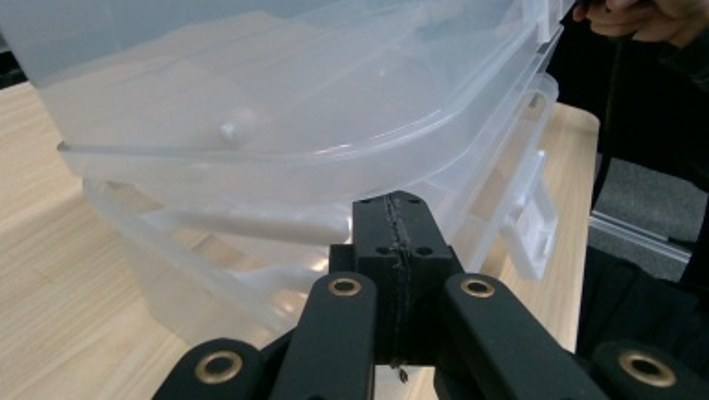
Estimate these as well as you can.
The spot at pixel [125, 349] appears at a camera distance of 9.1 in.
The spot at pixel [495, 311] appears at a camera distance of 2.6 in.
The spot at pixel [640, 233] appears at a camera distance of 51.9 in.
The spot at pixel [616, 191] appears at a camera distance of 57.9 in.
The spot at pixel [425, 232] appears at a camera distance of 3.6 in.
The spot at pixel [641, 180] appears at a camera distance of 60.6 in.
